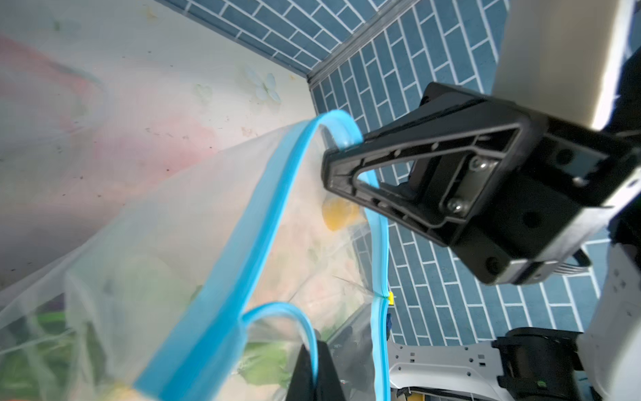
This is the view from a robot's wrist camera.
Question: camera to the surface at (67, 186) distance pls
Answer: Somewhere near 0.269 meters.

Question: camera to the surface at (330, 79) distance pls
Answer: Somewhere near 0.825 meters.

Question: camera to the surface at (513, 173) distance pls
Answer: Somewhere near 0.102 meters.

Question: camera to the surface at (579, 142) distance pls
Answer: Somewhere near 0.088 meters.

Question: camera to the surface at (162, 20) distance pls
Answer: Somewhere near 0.438 meters.

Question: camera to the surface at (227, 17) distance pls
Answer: Somewhere near 0.551 meters.

